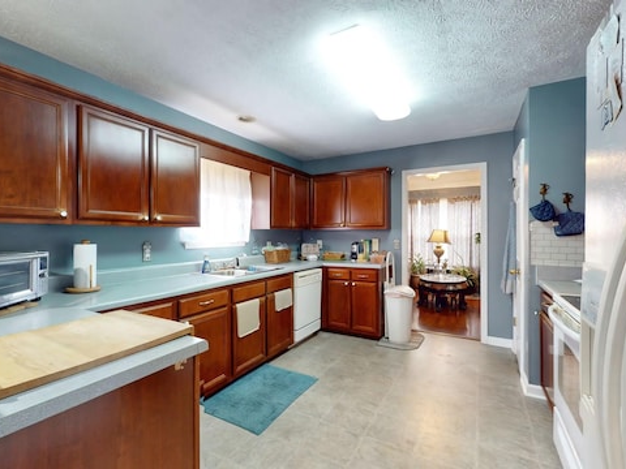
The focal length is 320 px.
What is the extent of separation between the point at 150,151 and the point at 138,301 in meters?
1.12

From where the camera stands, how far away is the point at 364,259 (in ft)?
14.2

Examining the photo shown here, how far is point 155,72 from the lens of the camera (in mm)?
2180

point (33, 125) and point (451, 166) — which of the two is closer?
point (33, 125)

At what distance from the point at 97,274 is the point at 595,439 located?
264 centimetres

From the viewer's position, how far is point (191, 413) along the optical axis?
1106mm

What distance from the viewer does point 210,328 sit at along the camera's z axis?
238 cm

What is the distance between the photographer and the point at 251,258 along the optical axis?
380 centimetres

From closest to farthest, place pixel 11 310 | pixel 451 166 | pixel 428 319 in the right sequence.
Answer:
pixel 11 310, pixel 451 166, pixel 428 319

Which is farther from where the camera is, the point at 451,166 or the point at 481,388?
the point at 451,166

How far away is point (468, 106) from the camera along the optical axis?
2.99m

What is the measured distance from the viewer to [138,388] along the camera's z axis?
0.94 m

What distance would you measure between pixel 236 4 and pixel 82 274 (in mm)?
1842

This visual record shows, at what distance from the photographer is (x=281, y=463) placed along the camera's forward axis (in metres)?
1.77

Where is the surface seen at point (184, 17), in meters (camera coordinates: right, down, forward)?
(-0.70, -1.16, 1.64)

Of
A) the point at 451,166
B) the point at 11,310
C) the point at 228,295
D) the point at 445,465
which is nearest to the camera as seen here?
the point at 11,310

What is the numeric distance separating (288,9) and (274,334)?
8.85ft

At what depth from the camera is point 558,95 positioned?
2594 mm

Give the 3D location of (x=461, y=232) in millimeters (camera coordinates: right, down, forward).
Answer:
(3029, -38, 6829)

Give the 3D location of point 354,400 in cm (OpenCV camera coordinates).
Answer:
(30, 127, 245)

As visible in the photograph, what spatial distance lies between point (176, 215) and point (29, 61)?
132 cm

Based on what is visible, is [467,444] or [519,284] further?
[519,284]

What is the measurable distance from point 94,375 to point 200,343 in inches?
14.1
